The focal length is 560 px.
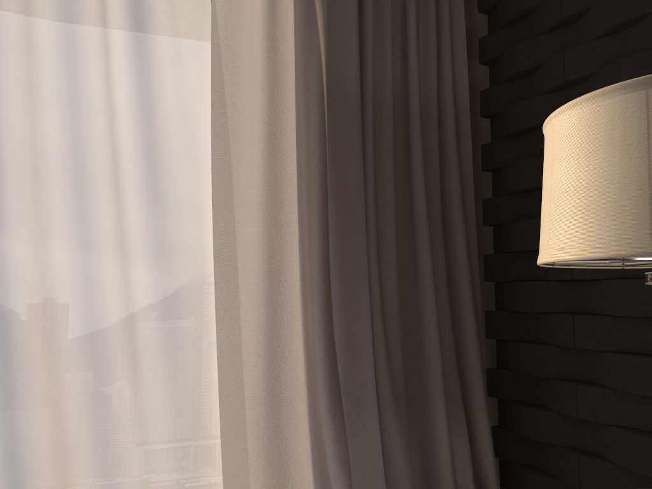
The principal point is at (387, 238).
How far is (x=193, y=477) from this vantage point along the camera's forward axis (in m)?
1.47

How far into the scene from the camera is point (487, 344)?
6.87 ft

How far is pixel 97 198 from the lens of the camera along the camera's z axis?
134 centimetres

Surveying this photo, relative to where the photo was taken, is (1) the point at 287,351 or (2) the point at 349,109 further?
(2) the point at 349,109

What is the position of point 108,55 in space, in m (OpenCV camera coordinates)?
(-0.71, -0.46, 1.42)

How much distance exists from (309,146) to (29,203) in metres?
0.72

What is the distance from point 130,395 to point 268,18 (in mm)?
1112

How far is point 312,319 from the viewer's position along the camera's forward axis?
5.21 ft

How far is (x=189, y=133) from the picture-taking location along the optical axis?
151cm

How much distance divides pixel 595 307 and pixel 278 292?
0.90m

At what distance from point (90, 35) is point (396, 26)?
106 centimetres

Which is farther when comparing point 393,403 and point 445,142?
point 445,142

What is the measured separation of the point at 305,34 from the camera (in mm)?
1694

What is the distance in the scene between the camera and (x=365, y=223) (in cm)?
176

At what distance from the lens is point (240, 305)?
1542 millimetres

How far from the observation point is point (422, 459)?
1.79 meters

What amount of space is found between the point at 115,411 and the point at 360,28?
137 cm

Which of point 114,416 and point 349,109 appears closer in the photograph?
point 114,416

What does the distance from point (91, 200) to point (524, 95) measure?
1.36 meters

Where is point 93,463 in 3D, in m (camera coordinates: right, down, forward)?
(-0.70, 0.53, 1.33)

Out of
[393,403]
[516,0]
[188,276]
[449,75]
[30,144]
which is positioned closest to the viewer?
[30,144]

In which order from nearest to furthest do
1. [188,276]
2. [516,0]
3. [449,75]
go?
[188,276]
[516,0]
[449,75]

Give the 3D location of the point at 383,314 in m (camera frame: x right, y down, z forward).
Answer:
(-0.01, 0.24, 1.75)
